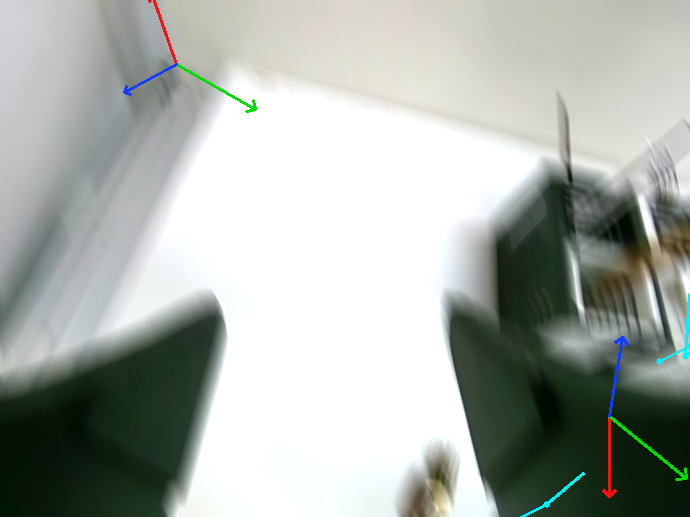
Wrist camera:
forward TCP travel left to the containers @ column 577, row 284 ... 0.150 meters
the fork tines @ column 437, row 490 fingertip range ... 0.339 meters
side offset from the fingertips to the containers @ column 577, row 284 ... Right 0.221 meters
